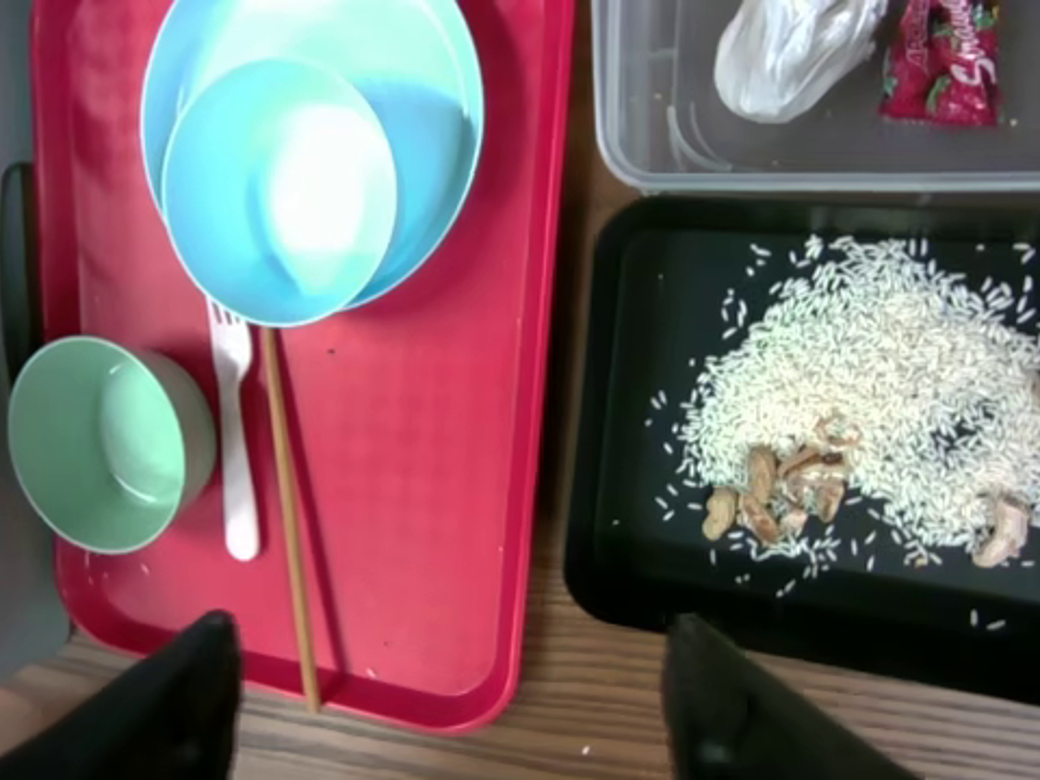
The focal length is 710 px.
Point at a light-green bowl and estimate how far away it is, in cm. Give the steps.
Position in the image: (113, 425)
Edge pixels: (9, 421), (208, 475)
Apparent span = √((208 - 9)² + (475 - 421)²) = 206 px
Actual span ≈ 11.6 cm
Distance = focal length × actual span / apparent span = 710 × 11.6 / 206 = 40.0 cm
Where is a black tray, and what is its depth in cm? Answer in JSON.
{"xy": [874, 620], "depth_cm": 31.5}
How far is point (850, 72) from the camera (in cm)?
28.5
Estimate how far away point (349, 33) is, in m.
0.341
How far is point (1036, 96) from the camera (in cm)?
26.6
